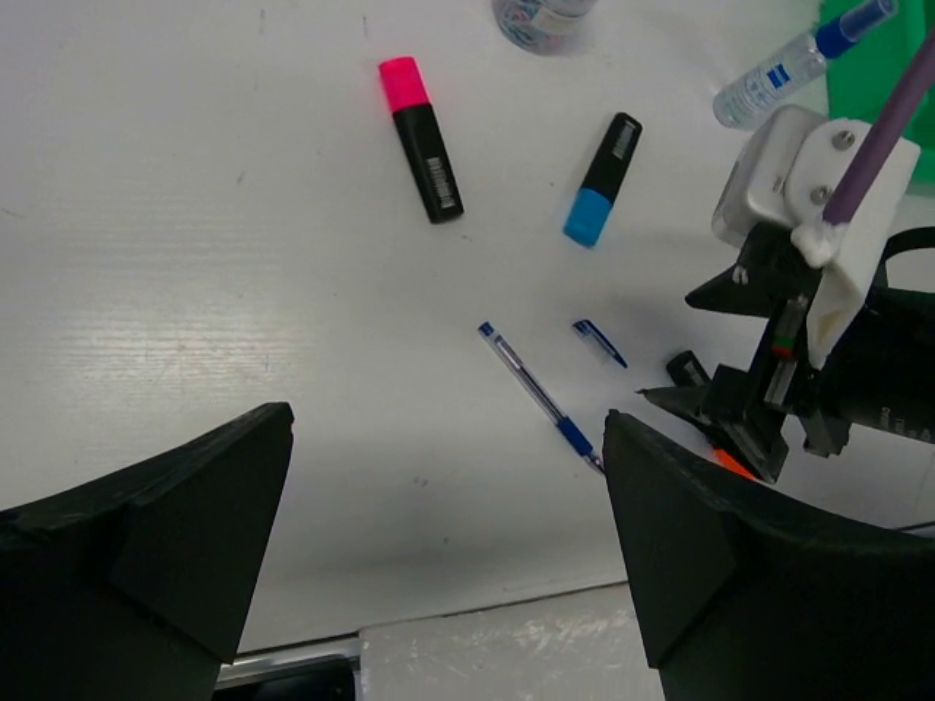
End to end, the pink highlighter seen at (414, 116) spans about 106 millimeters.
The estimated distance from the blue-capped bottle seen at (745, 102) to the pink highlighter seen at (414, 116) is 259 millimeters.
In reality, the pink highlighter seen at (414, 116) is 24 millimeters wide.
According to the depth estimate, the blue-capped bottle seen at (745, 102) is 431 millimeters from the camera.
